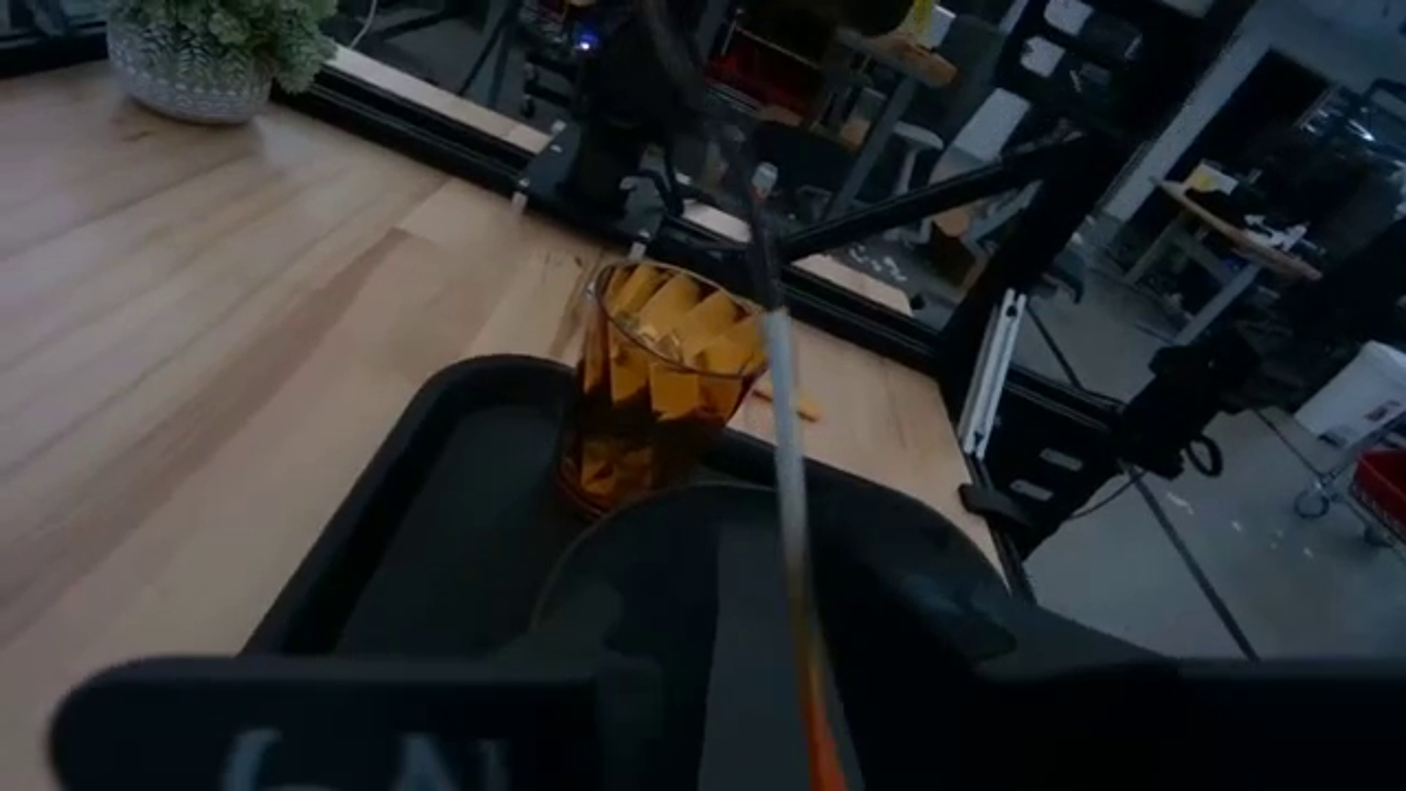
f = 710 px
[request] What's the span of the amber cup @ (671, 365) along its longest direction?
[reply] approx. 0.115m
[request] 0.03m of clearance, enough for the amber cup @ (671, 365)? True or false?
[reply] false
[request] Depth of the amber cup @ (671, 365) from the viewer?
[reply] approx. 0.296m
